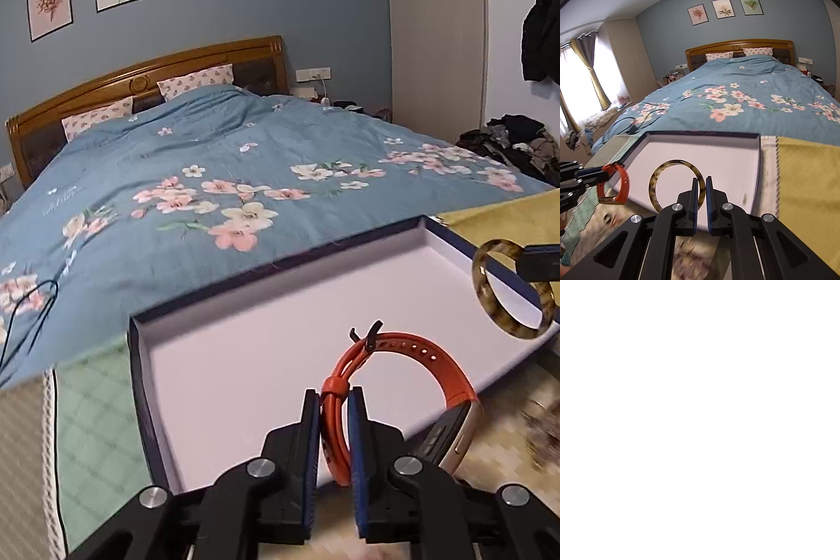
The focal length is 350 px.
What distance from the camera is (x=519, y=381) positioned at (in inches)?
7.87

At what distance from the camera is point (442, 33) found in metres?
1.636

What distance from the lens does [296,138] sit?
43.55 inches

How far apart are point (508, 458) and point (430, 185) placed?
2.074 feet

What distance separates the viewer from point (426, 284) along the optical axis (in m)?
0.298

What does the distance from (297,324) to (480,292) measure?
15.3 centimetres

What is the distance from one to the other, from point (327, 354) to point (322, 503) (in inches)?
4.37

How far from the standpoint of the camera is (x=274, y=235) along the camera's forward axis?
0.538m

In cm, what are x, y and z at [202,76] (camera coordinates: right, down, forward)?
(-47.6, -115.0, 172.3)

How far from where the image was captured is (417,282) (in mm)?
302

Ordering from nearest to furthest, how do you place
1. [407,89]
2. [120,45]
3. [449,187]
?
[449,187] → [120,45] → [407,89]

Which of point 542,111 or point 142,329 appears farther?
point 542,111

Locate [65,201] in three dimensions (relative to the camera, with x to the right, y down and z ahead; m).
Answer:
(-0.633, -0.237, 0.871)

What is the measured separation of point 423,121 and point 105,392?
253.6cm

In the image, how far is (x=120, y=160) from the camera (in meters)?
1.073

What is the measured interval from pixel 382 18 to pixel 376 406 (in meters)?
2.777

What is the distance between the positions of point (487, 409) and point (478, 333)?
7.1 centimetres

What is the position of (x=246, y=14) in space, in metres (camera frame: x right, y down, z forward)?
(-0.284, -1.699, 1.771)

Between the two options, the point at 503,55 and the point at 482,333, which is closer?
the point at 482,333

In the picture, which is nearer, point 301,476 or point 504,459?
point 301,476

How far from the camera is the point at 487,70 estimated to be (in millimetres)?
1472

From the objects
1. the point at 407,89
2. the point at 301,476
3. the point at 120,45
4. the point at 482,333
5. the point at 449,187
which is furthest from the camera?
the point at 407,89

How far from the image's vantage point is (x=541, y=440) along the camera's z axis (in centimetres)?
15.9
